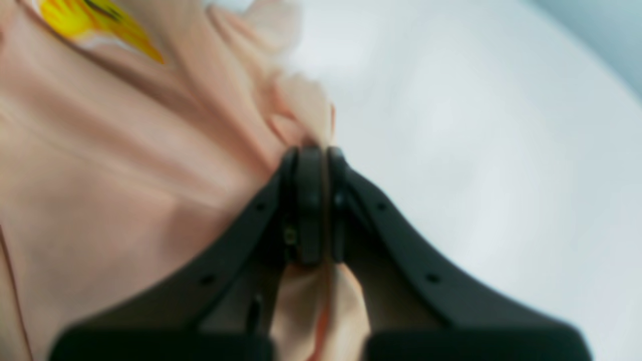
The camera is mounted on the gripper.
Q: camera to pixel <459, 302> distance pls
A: 52 mm or so.
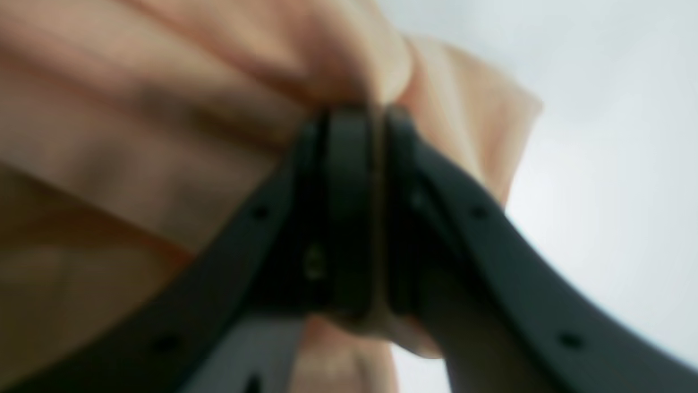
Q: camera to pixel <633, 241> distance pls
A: 208 mm or so.
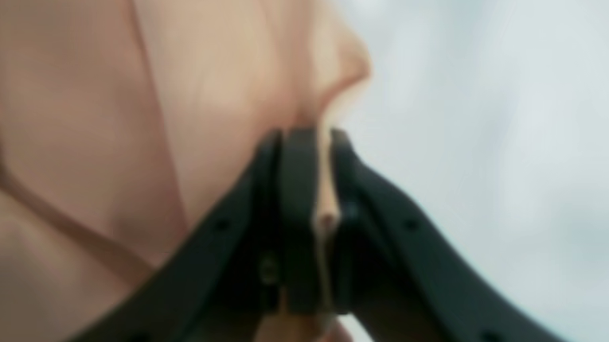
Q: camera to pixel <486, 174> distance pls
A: 173 mm or so.
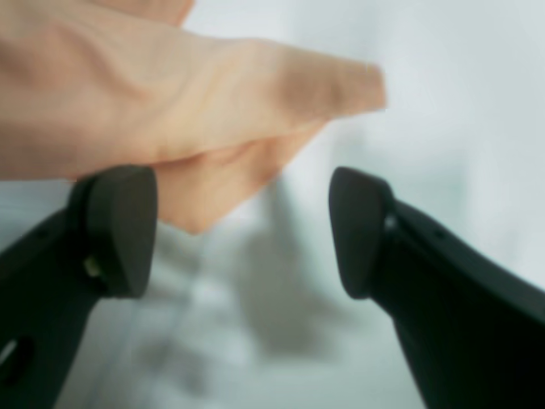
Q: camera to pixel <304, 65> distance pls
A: 152 mm or so.
